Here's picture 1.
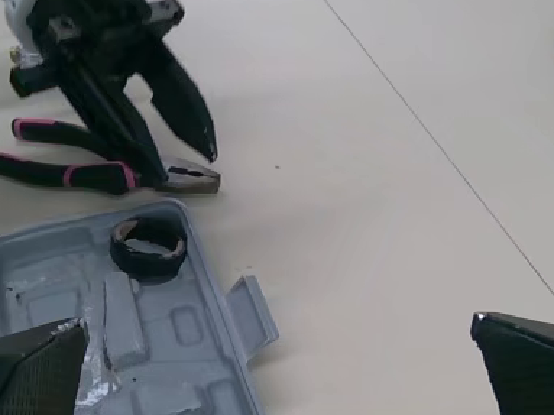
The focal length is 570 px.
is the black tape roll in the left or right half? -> left
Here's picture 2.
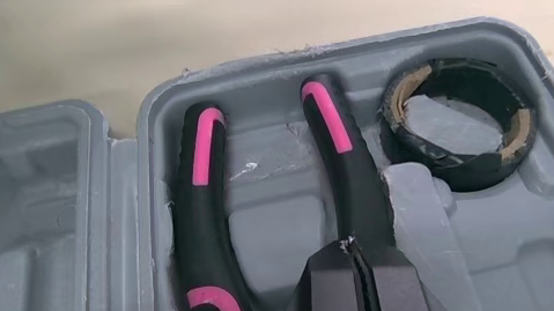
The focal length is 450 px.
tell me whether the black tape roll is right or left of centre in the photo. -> right
